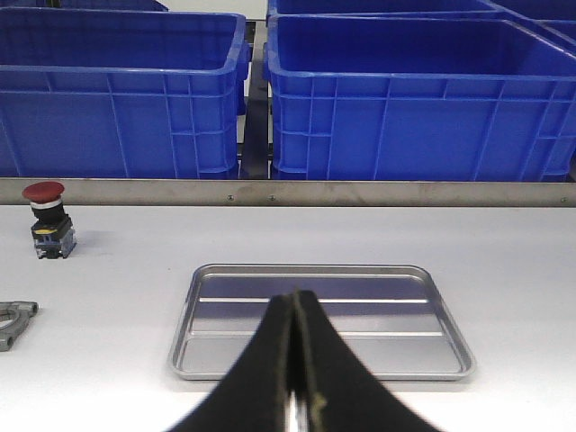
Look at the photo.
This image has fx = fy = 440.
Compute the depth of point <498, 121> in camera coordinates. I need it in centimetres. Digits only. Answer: 55.7
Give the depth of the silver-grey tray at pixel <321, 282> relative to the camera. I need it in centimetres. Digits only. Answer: 44.6
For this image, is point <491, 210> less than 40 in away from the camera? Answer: Yes.
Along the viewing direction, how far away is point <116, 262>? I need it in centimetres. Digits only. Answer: 47.5
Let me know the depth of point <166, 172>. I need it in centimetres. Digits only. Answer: 59.2
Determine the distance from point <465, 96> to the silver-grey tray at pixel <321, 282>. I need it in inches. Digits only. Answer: 11.4
